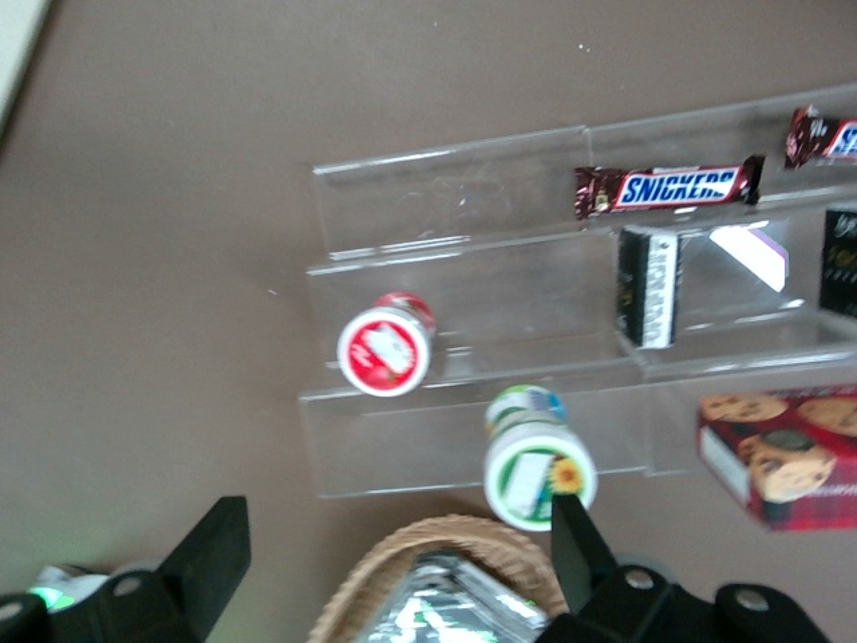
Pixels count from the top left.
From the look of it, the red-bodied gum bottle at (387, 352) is 317 millimetres from the camera.
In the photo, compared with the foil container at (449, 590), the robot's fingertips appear higher.
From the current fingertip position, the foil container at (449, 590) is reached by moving 21 millimetres right, 220 millimetres down and 273 millimetres forward.
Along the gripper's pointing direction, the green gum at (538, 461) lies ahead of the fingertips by 103 millimetres.
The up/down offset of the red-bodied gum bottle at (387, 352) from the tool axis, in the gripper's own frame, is 13 millimetres up.
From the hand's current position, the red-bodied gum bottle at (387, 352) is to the left.
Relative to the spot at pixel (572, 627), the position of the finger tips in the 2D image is higher.
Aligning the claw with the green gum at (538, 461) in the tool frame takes 62 millimetres right and 31 millimetres down.
